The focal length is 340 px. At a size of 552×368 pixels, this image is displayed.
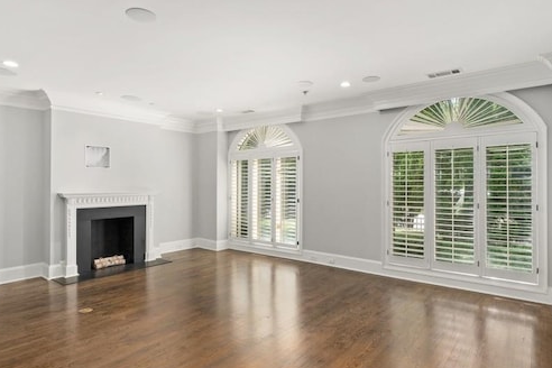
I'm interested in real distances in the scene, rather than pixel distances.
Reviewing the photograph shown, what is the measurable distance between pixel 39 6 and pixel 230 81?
2.27 m

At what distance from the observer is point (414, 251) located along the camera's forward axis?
4.92m

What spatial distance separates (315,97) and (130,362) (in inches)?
169

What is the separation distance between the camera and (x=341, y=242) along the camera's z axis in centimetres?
572

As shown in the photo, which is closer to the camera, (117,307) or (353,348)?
(353,348)

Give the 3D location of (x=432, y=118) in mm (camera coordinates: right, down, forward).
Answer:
(2264, -948, 4811)

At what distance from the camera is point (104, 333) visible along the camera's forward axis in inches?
133

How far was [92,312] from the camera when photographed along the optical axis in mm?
3939

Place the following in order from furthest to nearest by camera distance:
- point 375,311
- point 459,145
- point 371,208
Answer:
point 371,208 → point 459,145 → point 375,311

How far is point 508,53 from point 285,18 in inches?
99.4

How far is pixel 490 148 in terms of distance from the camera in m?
4.30

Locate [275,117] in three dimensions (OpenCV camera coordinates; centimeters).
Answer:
(0, -127, 648)

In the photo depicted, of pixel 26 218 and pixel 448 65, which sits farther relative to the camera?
pixel 26 218

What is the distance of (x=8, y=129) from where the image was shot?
5.24m

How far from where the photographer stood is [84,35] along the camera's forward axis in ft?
10.6

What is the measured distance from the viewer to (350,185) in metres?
5.61

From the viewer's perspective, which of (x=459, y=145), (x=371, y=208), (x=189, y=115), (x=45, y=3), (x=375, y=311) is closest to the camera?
(x=45, y=3)

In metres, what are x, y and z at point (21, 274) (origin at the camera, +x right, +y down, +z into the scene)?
(-3.82, 1.36, 5.32)

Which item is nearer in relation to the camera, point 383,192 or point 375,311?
point 375,311

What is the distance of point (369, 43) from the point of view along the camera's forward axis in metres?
3.33

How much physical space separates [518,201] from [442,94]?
5.55 ft

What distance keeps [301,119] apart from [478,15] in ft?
11.9

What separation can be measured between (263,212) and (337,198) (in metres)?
1.70
